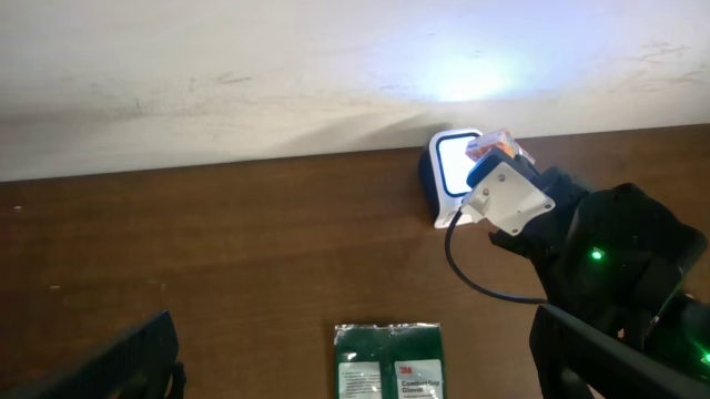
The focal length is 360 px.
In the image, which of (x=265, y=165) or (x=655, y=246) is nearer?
(x=655, y=246)

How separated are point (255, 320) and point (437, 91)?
376mm

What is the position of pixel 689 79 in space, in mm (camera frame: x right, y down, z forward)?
(503, -185, 541)

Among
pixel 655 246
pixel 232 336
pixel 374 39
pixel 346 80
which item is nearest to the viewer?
pixel 655 246

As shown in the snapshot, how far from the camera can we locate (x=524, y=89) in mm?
493

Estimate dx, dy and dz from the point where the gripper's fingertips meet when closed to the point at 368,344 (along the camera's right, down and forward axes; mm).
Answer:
(15, 149, 364)

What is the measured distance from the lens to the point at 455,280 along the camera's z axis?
20.12 inches

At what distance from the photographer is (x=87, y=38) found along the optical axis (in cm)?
31.2

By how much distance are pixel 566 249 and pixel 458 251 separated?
26.2cm

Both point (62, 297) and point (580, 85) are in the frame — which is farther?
point (580, 85)

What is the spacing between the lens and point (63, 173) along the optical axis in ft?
1.625

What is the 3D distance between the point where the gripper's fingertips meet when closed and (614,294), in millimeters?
246

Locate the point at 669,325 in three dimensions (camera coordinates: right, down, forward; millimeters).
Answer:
(229, 91, 262)

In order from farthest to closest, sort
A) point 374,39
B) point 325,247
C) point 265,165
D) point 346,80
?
1. point 265,165
2. point 325,247
3. point 346,80
4. point 374,39

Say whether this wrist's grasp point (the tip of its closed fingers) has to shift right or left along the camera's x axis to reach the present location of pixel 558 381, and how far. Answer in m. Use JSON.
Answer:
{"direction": "right", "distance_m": 0.048}

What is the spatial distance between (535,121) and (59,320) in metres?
0.720

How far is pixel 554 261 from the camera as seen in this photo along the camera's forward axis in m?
0.318

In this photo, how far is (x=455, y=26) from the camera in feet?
1.206

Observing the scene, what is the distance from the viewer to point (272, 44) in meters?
0.352

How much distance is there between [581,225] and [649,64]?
39.2 centimetres

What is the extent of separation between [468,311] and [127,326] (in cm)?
43.9

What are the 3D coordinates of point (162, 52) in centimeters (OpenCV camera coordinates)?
(-18.5, -14.1, 33.9)

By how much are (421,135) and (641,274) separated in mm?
376

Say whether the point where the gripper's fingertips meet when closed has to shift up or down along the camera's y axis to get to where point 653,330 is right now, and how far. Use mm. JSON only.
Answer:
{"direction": "down", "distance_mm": 63}

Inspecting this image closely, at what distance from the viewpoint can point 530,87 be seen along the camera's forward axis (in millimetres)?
490

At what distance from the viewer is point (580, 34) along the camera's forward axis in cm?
41.0
